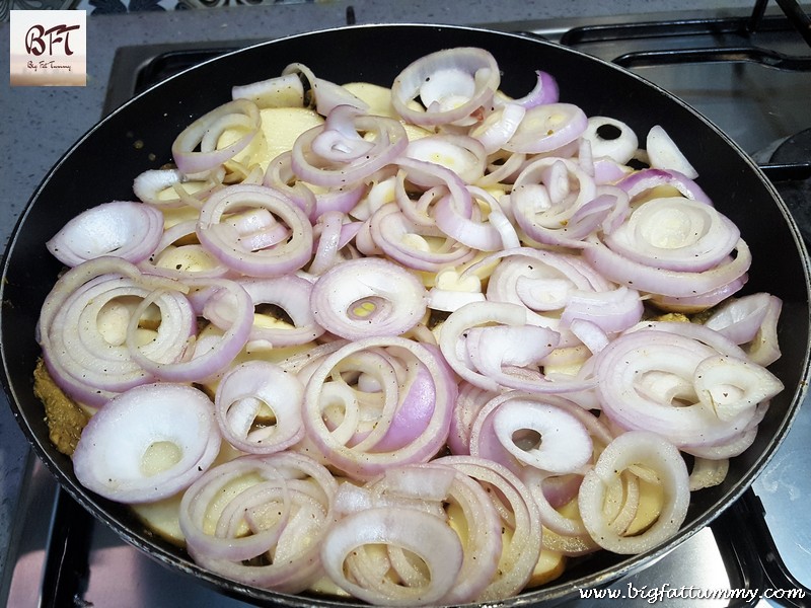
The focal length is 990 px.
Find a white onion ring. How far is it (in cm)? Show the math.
Position in the image: (136, 437)
Edges: (76, 475), (212, 411)
Span in pixels = √((212 − 76)² + (475 − 411)²) = 150 px
Physical span ≈ 5.0 cm
Distance = focal length × physical span ÷ span in pixels = 990 × 5.0 ÷ 150 = 33.0 cm
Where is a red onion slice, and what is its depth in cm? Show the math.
Position in the image: (665, 384)
Edges: (602, 350), (740, 429)
Span in pixels = √((740 − 602)² + (429 − 350)²) = 159 px
Physical span ≈ 5.5 cm
Distance = focal length × physical span ÷ span in pixels = 990 × 5.5 ÷ 159 = 34.2 cm
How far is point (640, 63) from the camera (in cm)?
47.2
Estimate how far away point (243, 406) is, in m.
0.34
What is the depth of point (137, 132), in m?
0.42
